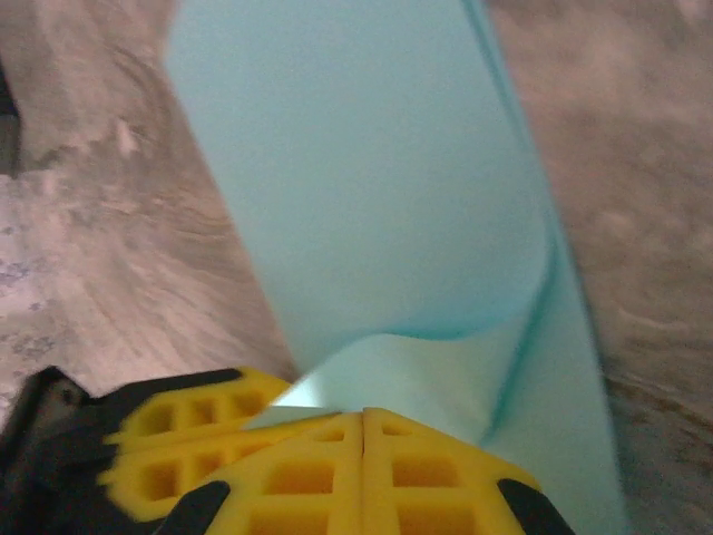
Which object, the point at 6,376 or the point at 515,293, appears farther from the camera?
the point at 6,376

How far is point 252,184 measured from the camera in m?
0.138

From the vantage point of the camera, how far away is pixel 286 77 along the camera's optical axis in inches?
4.40

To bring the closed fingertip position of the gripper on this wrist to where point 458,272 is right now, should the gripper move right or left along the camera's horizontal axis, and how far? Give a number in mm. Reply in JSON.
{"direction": "right", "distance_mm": 20}

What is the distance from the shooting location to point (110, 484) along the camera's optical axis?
10.8cm

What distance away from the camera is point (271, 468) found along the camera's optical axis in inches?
2.75

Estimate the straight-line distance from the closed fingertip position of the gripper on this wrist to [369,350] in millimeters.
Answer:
27

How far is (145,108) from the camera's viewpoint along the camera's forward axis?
0.182 meters

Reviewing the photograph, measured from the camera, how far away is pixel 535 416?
0.279 ft

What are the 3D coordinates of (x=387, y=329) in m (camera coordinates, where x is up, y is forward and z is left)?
(-0.016, 0.112, -0.007)

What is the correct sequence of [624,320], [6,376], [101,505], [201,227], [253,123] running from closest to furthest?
[624,320] → [101,505] → [253,123] → [201,227] → [6,376]

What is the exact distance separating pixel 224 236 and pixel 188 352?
9.6 cm

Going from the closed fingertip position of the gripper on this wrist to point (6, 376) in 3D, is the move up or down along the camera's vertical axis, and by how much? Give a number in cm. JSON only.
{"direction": "down", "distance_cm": 11.8}

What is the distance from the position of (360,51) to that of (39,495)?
0.437ft

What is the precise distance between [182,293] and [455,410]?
156mm

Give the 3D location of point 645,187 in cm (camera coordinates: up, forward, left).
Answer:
(1.2, 6.2, -4.2)

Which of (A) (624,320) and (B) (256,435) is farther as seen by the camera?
(B) (256,435)

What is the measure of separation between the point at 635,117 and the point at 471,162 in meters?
0.027

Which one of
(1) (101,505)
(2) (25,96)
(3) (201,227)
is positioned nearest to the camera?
(1) (101,505)

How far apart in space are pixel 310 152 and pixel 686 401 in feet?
0.307

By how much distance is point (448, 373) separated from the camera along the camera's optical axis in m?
0.098

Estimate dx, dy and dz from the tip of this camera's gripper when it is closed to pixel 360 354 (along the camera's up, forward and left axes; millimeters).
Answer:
(12, 26, 0)

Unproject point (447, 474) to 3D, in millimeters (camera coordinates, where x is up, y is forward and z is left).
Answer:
(-34, 71, -15)

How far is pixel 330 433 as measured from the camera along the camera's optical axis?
3.21 inches

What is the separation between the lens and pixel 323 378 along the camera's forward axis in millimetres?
129

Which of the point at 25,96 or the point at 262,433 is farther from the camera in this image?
the point at 25,96
